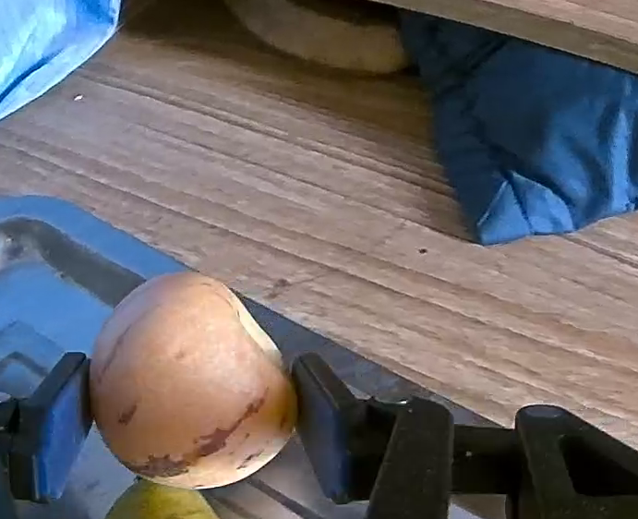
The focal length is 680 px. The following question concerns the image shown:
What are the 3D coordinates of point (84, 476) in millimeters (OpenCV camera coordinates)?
(-66, 65, 190)

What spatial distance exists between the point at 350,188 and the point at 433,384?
0.266 feet

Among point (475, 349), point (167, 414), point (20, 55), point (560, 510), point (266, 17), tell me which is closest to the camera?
point (560, 510)

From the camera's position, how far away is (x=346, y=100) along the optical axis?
280 millimetres

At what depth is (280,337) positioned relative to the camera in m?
0.200

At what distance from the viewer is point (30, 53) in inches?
10.46

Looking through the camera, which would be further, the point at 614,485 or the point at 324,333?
the point at 324,333

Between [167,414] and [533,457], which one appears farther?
[167,414]

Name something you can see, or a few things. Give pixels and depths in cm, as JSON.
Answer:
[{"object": "dark blue cloth", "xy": [601, 140], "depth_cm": 21.3}, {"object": "tray", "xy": [38, 242], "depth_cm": 23.4}]

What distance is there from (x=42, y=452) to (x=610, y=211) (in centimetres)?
20.2

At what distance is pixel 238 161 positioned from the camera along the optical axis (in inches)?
10.38

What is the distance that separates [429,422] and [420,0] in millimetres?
170

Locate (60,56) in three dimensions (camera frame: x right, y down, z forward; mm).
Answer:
(-111, -88, 281)

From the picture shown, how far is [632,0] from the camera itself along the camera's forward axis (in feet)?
0.677

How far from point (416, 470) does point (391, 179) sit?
0.181m

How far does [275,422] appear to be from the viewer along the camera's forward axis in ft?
0.409

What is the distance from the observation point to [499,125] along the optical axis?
0.231m

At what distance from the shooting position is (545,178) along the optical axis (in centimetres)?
22.7
